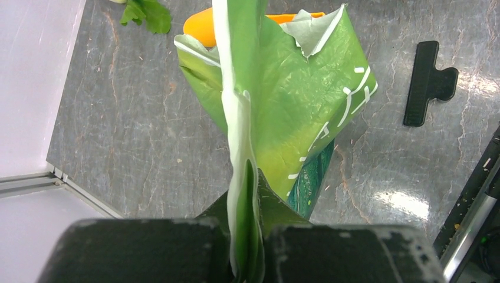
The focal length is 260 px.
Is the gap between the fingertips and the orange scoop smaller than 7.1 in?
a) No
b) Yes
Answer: a
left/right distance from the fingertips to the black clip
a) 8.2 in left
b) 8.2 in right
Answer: b
